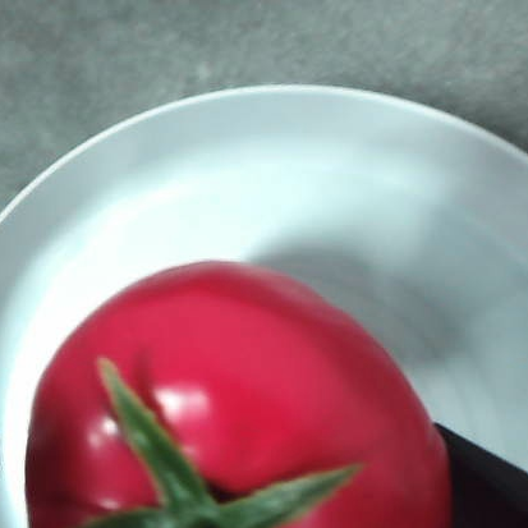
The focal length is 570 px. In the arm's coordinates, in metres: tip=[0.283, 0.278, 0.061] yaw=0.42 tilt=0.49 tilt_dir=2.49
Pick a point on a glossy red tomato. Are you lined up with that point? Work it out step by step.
Glossy red tomato: at (238, 421)
Spot straight below the gripper: (214, 443)
Offset right in the picture ≈ 0.012 m
Offset up in the picture ≈ 0.010 m
Picture right, in the arm's axes = (cos(yaw), sin(yaw)) = (cos(0.42), sin(0.42)) = (0.913, 0.408)
Picture up, in the arm's axes = (-sin(yaw), cos(yaw)) = (-0.408, 0.913)
Move = offset right * picture right + offset up * picture up = 0.012 * (0.913, 0.408) + 0.010 * (-0.408, 0.913) = (0.007, 0.014) m
New position = tip + move = (0.283, 0.278) + (0.007, 0.014) = (0.290, 0.292) m
Length of the move = sqrt(0.007^2 + 0.014^2) = 0.016 m
Lined up (within 0.02 m)? 0.016 < 0.02, so yes
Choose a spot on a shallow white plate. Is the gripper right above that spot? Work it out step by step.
Shallow white plate: at (109, 216)
Spot straight below the gripper: (214, 443)
Offset right in the picture ≈ -0.034 m
Offset up in the picture ≈ 0.054 m
Picture right, in the arm's axes = (cos(yaw), sin(yaw)) = (cos(0.42), sin(0.42)) = (0.913, 0.408)
Picture up, in the arm's axes = (-sin(yaw), cos(yaw)) = (-0.408, 0.913)
Move = offset right * picture right + offset up * picture up = -0.034 * (0.913, 0.408) + 0.054 * (-0.408, 0.913) = (-0.053, 0.035) m
New position = tip + move = (0.283, 0.278) + (-0.053, 0.035) = (0.230, 0.313) m
Length of the move = sqrt((-0.053)^2 + 0.035^2) = 0.064 m
Lined up (within 0.02 m)? 0.064 >= 0.02, so no
